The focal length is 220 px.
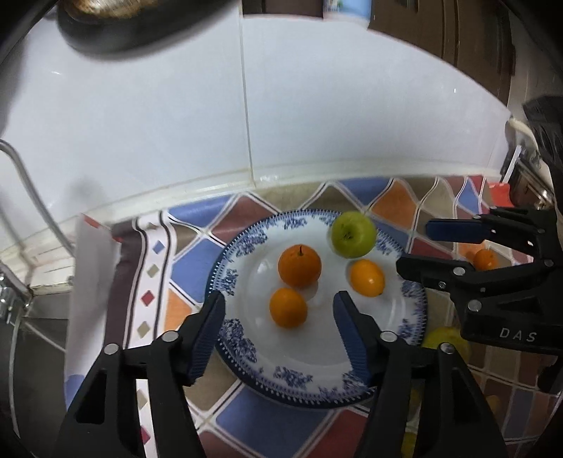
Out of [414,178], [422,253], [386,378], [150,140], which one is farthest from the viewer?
[414,178]

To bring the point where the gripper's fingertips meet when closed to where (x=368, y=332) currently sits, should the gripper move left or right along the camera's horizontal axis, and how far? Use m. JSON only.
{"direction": "right", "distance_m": 0.038}

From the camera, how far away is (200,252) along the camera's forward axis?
0.797 feet

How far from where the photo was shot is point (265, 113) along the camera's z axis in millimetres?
208

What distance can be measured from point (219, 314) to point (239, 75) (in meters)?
0.21

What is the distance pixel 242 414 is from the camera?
0.416 ft

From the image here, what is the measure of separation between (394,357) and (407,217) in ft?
0.90

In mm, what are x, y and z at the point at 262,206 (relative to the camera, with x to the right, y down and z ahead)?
(-20, -40, 256)

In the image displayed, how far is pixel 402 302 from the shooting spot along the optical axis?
0.18 metres

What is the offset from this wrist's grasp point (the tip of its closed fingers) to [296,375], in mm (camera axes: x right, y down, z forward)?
(14, 70, 13)

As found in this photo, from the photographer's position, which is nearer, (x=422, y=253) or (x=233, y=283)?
(x=233, y=283)

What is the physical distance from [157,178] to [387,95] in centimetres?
31.0

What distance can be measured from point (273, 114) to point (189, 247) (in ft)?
0.60

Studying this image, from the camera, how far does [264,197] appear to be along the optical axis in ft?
0.83

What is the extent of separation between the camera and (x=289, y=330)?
0.17m

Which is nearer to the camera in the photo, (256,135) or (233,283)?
(233,283)

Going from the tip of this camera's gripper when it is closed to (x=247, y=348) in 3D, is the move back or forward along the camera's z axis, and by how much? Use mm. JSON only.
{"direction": "forward", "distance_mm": 28}

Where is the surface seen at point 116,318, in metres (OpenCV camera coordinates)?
(-0.180, 0.087, 0.178)

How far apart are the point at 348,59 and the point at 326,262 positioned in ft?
0.77

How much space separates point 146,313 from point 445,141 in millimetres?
512

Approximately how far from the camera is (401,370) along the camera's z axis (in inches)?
2.17

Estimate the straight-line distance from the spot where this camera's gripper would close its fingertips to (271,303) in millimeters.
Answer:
43

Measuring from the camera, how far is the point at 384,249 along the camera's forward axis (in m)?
0.23

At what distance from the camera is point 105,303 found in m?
0.19

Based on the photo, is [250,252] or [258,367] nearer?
[258,367]

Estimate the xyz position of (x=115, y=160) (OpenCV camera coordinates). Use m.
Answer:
(-0.194, -0.094, 0.191)

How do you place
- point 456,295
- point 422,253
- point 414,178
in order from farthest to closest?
1. point 414,178
2. point 422,253
3. point 456,295
